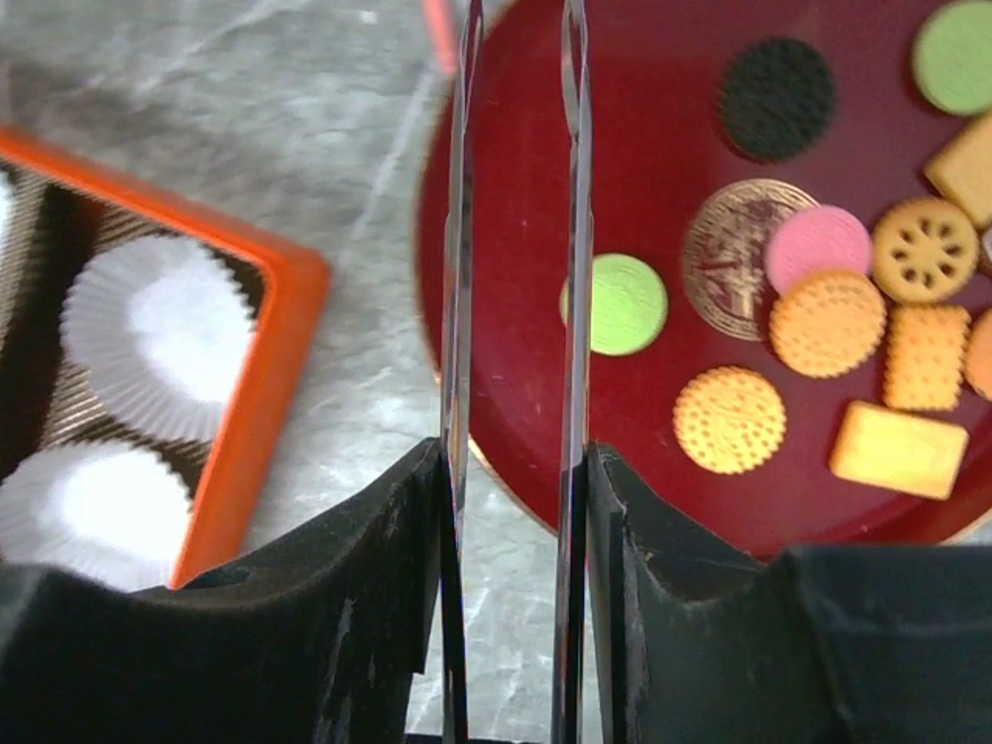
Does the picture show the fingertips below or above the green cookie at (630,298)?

Below.

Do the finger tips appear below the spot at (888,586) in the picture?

No.

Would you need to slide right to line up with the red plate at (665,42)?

Yes.

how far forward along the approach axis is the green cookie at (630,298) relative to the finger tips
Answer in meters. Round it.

0.13 meters.

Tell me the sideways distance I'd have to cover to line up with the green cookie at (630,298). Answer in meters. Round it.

0.04 meters to the right.

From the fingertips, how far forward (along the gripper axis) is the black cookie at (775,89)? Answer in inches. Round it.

8 inches.

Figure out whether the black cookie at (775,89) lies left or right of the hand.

Right.

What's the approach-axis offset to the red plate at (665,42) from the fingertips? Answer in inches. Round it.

8 inches.

